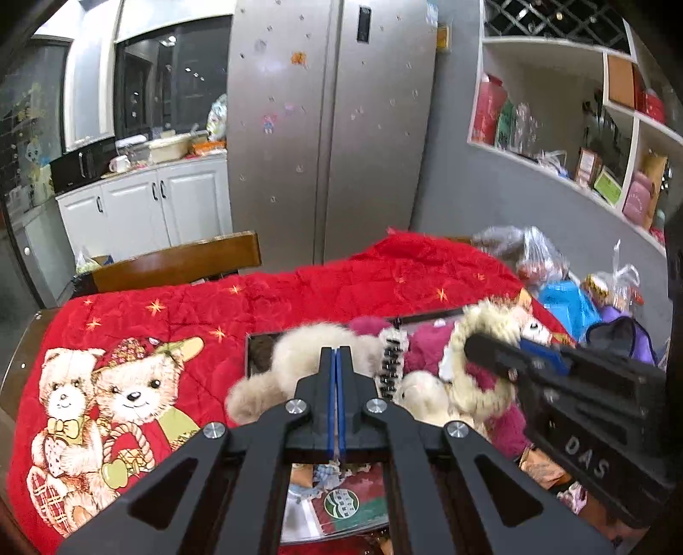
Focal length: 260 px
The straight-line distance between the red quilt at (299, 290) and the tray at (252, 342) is 14.1 cm.
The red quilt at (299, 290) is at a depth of 38.3 cm.
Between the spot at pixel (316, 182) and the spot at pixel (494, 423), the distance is 107.6 cm.
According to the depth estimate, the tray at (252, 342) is 25.5 cm from the camera.
